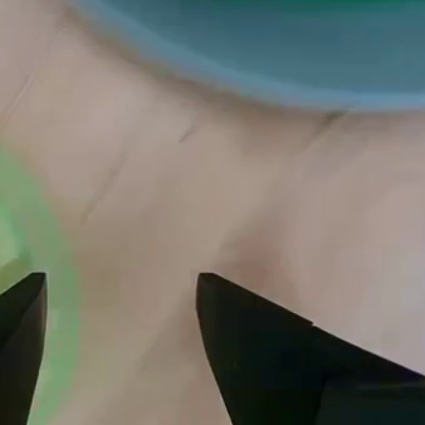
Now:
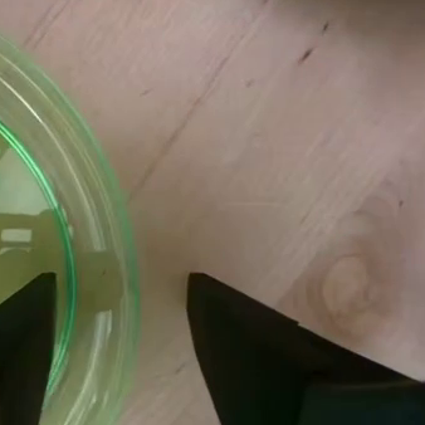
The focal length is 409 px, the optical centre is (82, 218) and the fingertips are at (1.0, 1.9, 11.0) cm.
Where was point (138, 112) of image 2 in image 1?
[74, 174]
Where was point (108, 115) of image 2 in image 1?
[54, 177]
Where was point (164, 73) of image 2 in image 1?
[90, 148]
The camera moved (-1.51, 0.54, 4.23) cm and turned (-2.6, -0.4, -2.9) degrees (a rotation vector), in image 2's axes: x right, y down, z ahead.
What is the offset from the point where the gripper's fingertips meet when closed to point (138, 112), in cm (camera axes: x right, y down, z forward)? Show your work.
Same point in image 1: (74, 174)
Lens distortion: small
Corrected for the turn = (74, 174) rotated by (2.6, 0.4, 2.9) degrees = (80, 155)
Disparity in x = 80 - 138 = -58 px
Pixels from centre = 80 - 82 = -2 px
Depth = (focal length · move right - pixels from centre · move ahead) / disparity = (409 · (-1.51) - (-2) · 4.23) / (-58) = (-617.59 - (-8.46)) / (-58) = -609.13 / (-58) = 10.5 cm
Right of the camera = (x - centre x) · depth / focal length = (138 - 82) · 10.5 / 409 = 1.4 cm
Down from the camera = (y - centre y) · depth / focal length = (112 - 218) · 10.5 / 409 = -2.7 cm
From the fingertips = (right, down, depth) - fingertips = (1.4, -2.7, 10.5) - (1.0, 1.9, 11.0) = (0.4, -4.6, -0.5) cm
If I closed now, would that point be between the fingertips? no
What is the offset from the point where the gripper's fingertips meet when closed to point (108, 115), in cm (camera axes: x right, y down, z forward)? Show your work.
Same point in image 1: (54, 177)
Lens distortion: small
Corrected for the turn = (54, 177) rotated by (2.6, 0.4, 2.9) degrees = (59, 157)
Disparity in x = 59 - 108 = -49 px
Pixels from centre = 59 - 82 = -23 px
Depth = (focal length · move right - pixels from centre · move ahead) / disparity = (409 · (-1.51) - (-23) · 4.23) / (-49) = (-617.59 - (-97.29)) / (-49) = -520.3 / (-49) = 10.6 cm
Right of the camera = (x - centre x) · depth / focal length = (108 - 82) · 10.6 / 409 = 0.7 cm
Down from the camera = (y - centre y) · depth / focal length = (115 - 218) · 10.6 / 409 = -2.7 cm
From the fingertips = (right, down, depth) - fingertips = (0.7, -2.7, 10.6) - (1.0, 1.9, 11.0) = (-0.3, -4.6, -0.4) cm
If I closed now, would that point be between the fingertips? no
